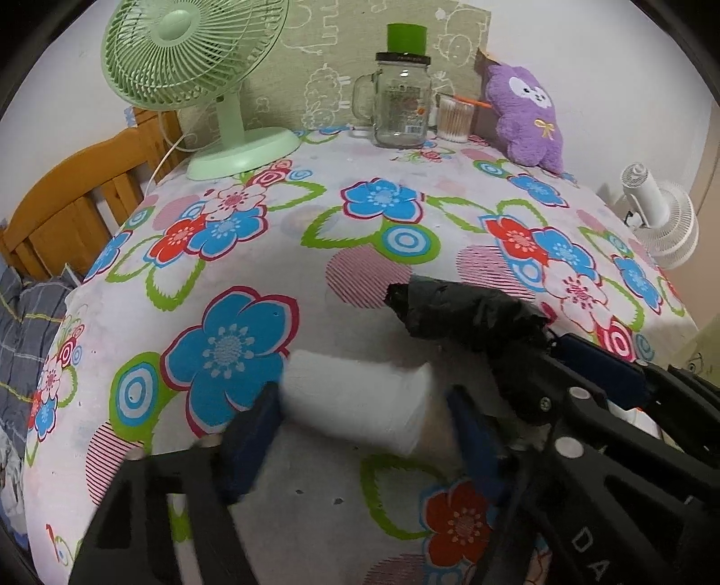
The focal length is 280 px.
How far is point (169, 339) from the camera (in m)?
0.137
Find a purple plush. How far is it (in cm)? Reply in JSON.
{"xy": [528, 131], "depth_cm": 29.6}
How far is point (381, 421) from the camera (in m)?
0.090
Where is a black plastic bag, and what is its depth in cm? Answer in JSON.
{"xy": [481, 317], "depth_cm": 10.7}
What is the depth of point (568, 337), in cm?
10.5
